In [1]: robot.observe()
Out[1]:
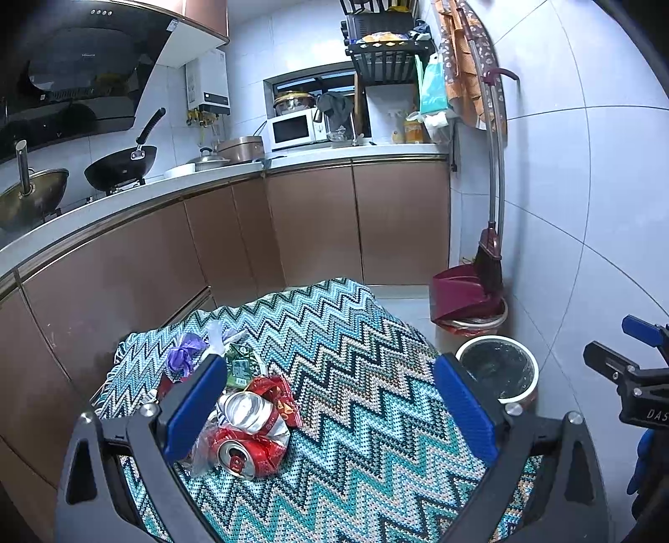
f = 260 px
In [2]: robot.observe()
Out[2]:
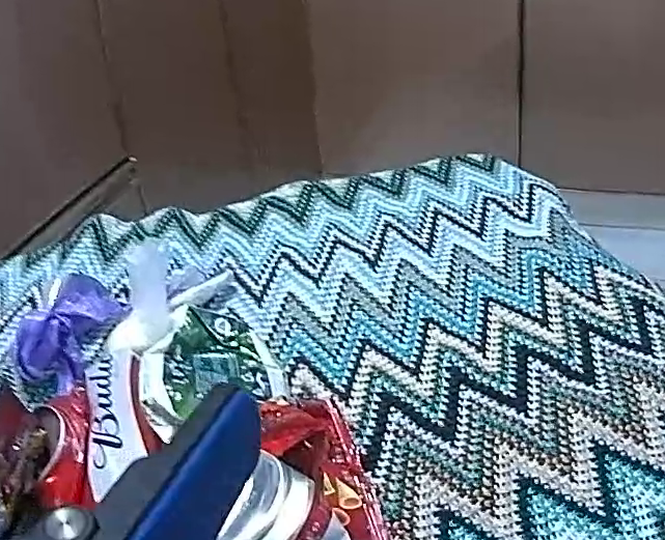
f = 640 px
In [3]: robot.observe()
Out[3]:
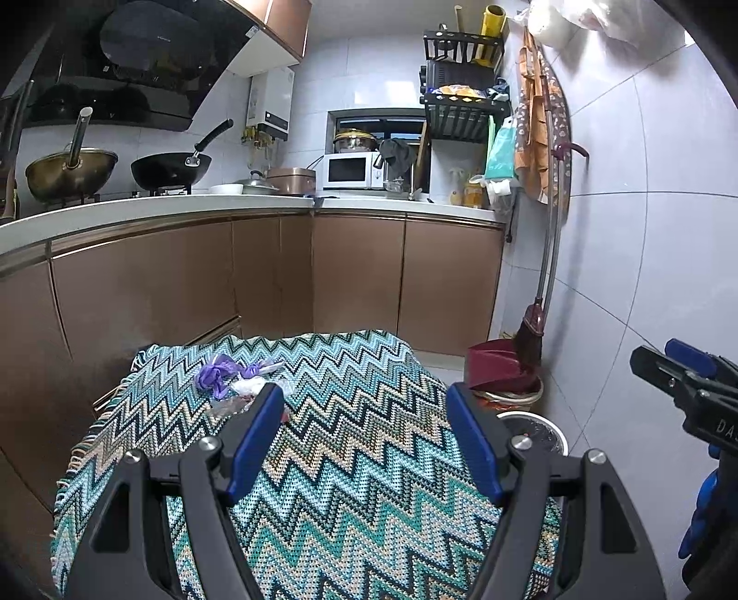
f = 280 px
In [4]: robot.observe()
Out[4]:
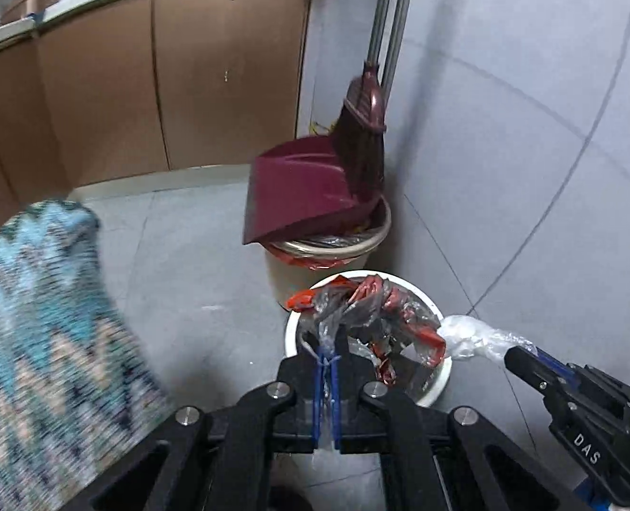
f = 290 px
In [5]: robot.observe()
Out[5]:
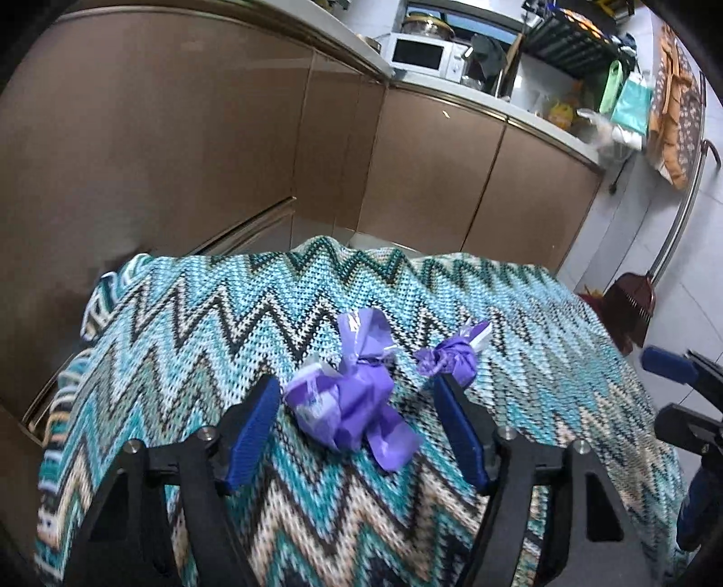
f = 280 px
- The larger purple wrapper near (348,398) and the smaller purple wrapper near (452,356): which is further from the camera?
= smaller purple wrapper
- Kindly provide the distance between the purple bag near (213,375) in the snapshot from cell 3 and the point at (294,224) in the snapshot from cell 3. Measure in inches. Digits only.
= 34.2
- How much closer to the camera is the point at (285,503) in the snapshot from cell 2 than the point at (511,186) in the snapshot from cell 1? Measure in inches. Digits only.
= 17.4
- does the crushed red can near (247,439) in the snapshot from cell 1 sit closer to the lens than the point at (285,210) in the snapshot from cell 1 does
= Yes
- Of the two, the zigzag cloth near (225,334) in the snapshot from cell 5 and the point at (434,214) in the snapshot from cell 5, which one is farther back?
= point at (434,214) in the snapshot from cell 5
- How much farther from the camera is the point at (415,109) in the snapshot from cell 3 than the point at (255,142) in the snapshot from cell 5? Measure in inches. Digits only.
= 45.9
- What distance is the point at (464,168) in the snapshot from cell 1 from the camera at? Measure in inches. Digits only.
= 32.7
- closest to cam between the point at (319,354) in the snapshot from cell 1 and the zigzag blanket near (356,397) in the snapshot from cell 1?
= zigzag blanket near (356,397) in the snapshot from cell 1
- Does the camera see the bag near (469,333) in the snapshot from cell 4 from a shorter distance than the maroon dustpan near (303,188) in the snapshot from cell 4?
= Yes
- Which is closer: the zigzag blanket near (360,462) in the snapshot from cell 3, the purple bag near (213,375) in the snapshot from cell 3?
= zigzag blanket
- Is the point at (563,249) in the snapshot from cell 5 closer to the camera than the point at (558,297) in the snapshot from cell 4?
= No
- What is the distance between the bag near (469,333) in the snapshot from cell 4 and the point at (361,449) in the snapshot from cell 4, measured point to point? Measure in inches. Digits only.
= 5.7
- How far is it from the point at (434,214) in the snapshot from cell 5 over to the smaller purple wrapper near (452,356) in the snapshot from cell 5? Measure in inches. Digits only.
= 38.3
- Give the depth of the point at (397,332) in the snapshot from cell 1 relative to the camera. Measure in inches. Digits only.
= 16.4
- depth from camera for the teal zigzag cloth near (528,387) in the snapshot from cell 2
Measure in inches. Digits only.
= 13.1
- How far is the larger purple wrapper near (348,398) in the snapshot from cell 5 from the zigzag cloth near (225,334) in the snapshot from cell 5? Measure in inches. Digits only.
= 4.2
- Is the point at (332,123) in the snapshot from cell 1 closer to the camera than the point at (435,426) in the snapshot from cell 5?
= No
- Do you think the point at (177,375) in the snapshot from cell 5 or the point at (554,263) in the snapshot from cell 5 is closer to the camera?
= point at (177,375) in the snapshot from cell 5
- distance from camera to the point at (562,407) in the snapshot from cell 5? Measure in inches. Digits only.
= 6.9
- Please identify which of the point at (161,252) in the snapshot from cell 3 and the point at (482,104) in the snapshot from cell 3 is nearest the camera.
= point at (161,252) in the snapshot from cell 3
